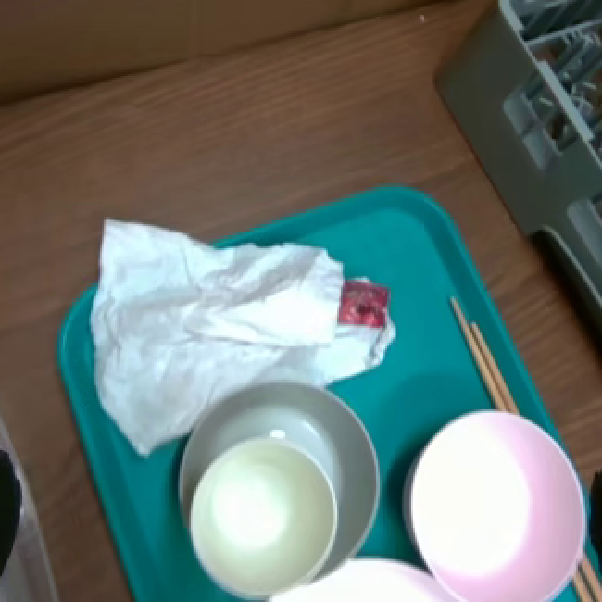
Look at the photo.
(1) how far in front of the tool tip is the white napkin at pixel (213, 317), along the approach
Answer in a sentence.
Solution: Depth-wise, along the approach, the white napkin at pixel (213, 317) lies in front of the fingers by 262 millimetres.
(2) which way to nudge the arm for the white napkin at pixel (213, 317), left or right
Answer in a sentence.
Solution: From the hand's current position, the white napkin at pixel (213, 317) is to the left.
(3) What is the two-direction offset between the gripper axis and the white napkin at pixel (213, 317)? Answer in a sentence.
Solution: To center the white napkin at pixel (213, 317) on the tool axis, the gripper moves 60 millimetres left and 125 millimetres down.
